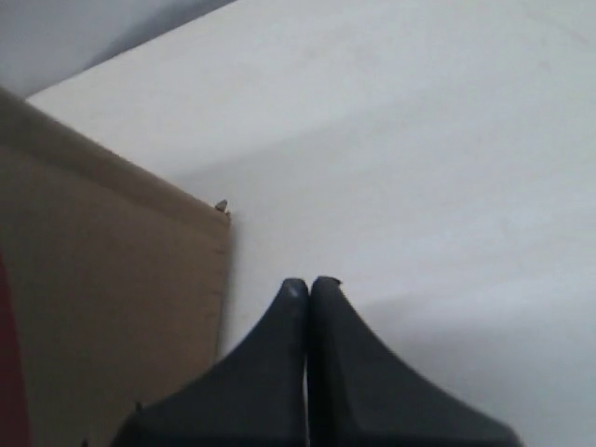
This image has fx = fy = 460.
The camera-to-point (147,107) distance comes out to 25.6 cm.
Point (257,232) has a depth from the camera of 20.9 cm.
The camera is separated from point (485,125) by 19.2 cm.
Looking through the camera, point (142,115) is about 25.6 cm away.
